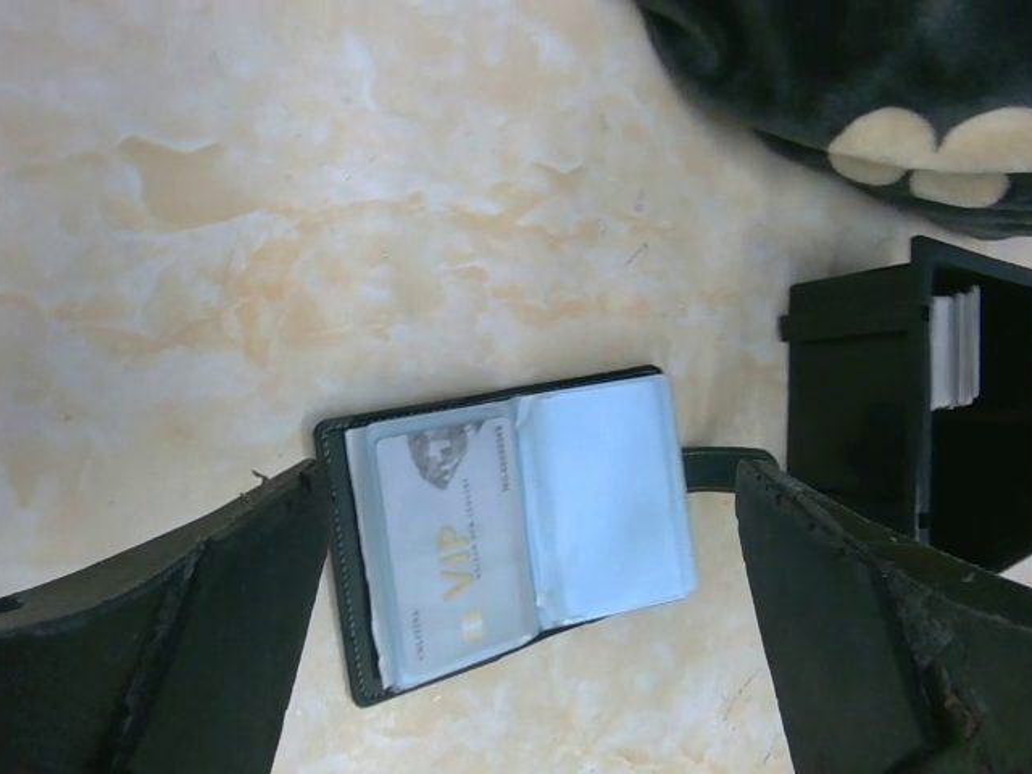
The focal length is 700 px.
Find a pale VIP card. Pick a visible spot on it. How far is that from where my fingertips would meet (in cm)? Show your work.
Where the fingertips would meet: pixel (532, 477), depth ≈ 14.9 cm
Pale VIP card: pixel (447, 466), depth ≈ 25.3 cm
Ahead = object depth − fingertip depth = 25.3 − 14.9 = 10.4 cm
Right of the fingertips ≈ -3.1 cm
Down from the fingertips ≈ 1.0 cm
Straight-line distance = √(ahead² + right² + down²) = √(10.4² + (-3.1)² + 1.0²) = 10.9 cm
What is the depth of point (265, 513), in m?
0.11
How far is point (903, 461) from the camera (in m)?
0.30
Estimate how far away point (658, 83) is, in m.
0.33
